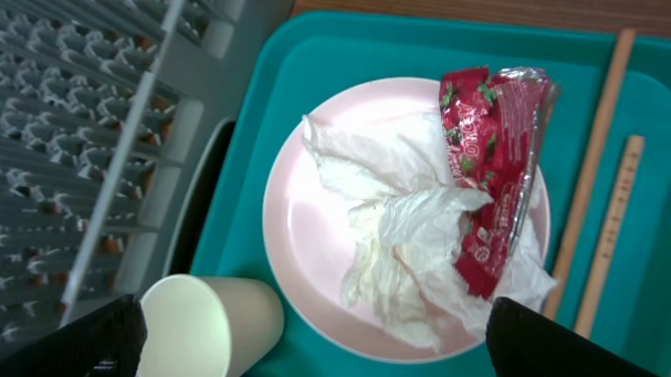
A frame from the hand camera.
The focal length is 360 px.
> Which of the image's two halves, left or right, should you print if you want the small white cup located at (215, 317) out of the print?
right
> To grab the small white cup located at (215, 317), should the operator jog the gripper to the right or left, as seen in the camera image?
left
